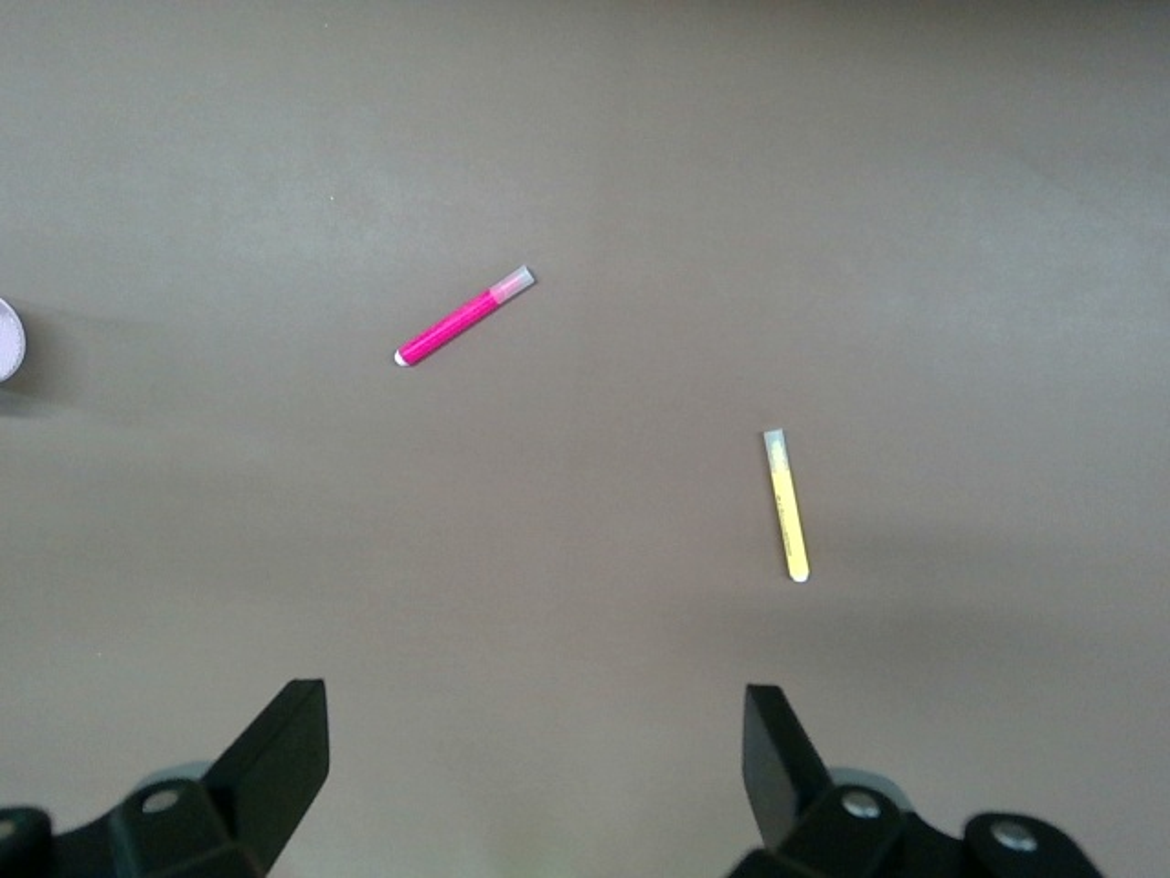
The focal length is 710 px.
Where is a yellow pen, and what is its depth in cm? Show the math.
Pixel: (788, 505)
Edges: (773, 430), (801, 583)
Size in the image = sqrt((801 - 773)^2 + (583 - 430)^2) = 156 px
Physical size: about 13.6 cm
Depth = focal length * physical size / size in the image = 710 * 13.6 / 156 = 61.9 cm
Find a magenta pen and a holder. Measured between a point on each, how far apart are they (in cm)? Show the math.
Magenta pen: pixel (465, 319), depth: about 59.1 cm
Holder: pixel (8, 342), depth: about 59.9 cm
Gap in the image plane: about 39.4 cm
Depth gap = 59.9 - 59.1 = 0.8 cm
Distance = sqrt(gap in the image plane^2 + depth gap^2) = sqrt(39.4^2 + 0.8^2) = 39.4 cm
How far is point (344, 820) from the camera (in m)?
0.664
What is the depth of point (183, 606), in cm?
64.1
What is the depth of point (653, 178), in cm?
57.5
